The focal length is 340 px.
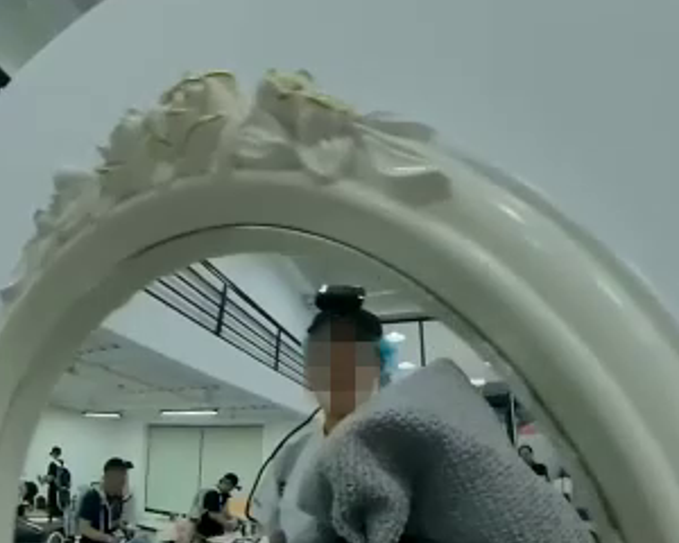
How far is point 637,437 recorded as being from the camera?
0.217 feet

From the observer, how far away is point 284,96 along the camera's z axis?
0.16m

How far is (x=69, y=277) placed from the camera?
20.7cm

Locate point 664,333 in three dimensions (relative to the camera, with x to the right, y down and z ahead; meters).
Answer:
(0.099, 0.012, 0.078)

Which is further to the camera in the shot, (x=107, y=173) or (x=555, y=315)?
(x=107, y=173)

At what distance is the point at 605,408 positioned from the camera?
0.07 metres

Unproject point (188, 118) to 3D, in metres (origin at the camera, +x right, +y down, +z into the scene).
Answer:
(-0.078, -0.082, 0.178)

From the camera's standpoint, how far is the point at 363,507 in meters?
0.08

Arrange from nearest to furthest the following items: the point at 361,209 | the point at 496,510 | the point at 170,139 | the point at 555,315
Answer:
the point at 496,510 < the point at 555,315 < the point at 361,209 < the point at 170,139

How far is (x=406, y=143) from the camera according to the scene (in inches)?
5.52

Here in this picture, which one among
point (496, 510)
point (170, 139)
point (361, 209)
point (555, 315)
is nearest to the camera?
point (496, 510)

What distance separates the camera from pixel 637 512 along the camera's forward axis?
2.32 inches

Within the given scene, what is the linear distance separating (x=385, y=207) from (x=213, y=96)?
0.12m

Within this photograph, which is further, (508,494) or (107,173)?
(107,173)

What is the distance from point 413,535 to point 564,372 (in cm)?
6.8

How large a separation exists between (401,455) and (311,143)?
0.13 meters

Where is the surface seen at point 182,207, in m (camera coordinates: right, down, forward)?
(-0.085, -0.038, 0.188)

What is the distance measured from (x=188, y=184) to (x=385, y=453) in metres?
0.17

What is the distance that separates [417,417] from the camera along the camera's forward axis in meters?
0.09

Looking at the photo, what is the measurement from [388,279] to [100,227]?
17.8 cm

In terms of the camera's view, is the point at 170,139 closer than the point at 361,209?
No

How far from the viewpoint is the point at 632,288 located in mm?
89

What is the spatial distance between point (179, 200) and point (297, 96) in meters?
0.08
